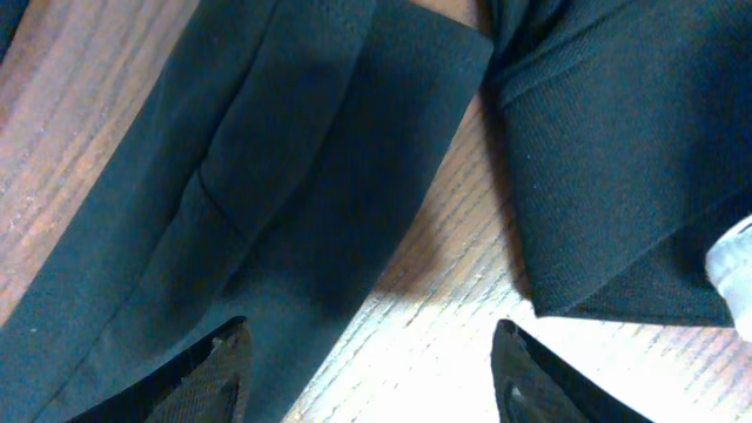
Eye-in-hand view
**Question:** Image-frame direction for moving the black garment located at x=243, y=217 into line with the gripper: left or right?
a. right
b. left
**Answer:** a

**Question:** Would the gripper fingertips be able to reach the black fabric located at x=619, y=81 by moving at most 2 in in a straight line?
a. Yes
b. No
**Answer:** b

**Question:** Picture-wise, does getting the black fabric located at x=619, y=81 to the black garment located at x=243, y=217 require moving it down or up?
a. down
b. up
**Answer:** a

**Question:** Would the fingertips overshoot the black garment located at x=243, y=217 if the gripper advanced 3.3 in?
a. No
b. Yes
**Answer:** b

